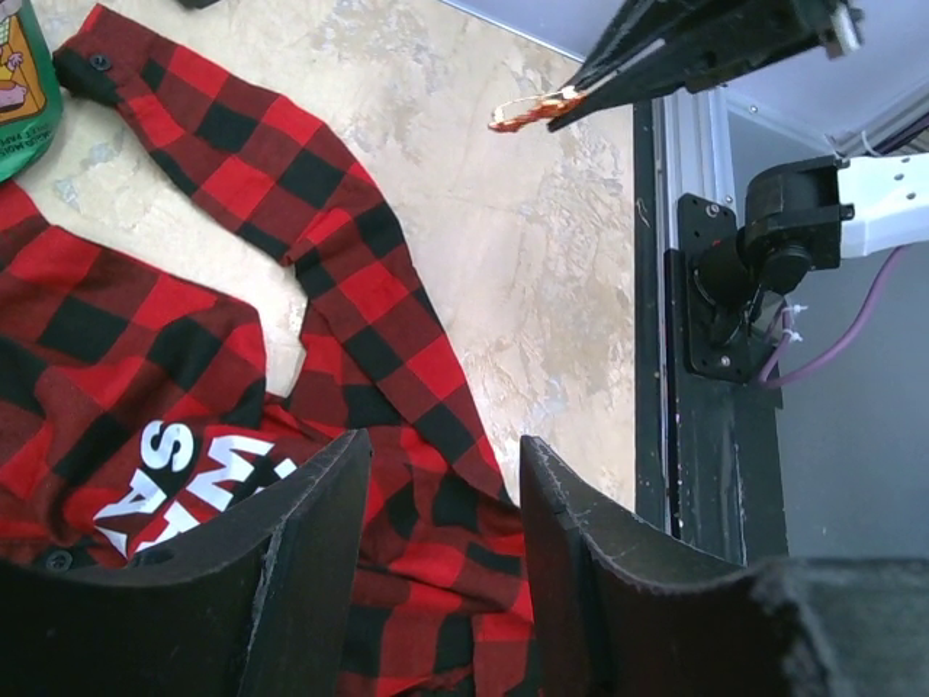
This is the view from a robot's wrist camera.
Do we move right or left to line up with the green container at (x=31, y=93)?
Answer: Left.
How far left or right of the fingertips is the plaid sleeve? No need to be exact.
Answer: Left by 1 centimeter.
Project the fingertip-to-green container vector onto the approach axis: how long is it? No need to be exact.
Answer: About 26 centimeters.
